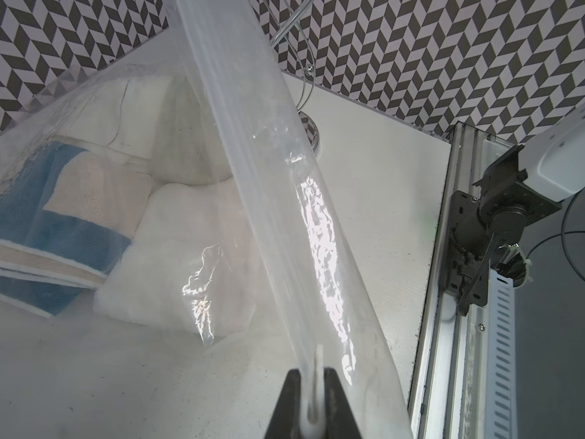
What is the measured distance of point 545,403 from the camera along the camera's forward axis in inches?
11.77

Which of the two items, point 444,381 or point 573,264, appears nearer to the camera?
point 444,381

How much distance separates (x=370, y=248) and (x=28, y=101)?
2.022 ft

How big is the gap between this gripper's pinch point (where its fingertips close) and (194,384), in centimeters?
23.4

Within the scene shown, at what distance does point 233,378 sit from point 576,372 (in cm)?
45.8

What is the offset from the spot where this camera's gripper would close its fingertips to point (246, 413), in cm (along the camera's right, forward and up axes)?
(-5.1, 16.6, -14.3)

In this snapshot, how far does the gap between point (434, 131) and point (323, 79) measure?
0.947 ft

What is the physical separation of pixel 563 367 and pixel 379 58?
0.585m

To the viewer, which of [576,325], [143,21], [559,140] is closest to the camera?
[559,140]

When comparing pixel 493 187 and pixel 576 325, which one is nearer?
pixel 493 187

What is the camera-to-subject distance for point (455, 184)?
17.99 inches

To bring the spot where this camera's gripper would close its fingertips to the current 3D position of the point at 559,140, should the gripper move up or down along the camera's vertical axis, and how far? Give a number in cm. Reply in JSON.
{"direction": "up", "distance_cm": 12.6}

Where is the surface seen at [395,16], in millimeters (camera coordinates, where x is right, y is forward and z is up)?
(196, 486, 363)

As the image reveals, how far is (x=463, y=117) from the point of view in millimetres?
546

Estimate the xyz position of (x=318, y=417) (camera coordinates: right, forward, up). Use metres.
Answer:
(0.007, 0.066, -0.052)

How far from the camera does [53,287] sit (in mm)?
277

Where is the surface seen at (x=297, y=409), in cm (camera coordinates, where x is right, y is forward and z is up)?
(0.1, 6.9, -5.1)

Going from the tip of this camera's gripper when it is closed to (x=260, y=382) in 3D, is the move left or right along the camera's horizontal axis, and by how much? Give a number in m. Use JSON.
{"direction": "left", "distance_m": 0.038}

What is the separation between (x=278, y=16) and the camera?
56.4cm

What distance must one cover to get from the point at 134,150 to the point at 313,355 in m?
0.386

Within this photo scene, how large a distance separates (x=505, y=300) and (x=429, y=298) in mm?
121

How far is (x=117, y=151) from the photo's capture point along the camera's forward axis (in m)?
0.359

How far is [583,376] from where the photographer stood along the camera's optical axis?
32.0cm

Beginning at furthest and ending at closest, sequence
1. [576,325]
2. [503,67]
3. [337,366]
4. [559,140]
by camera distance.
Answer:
[503,67]
[576,325]
[559,140]
[337,366]

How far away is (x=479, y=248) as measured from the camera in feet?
1.137

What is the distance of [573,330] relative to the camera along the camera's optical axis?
1.148 ft
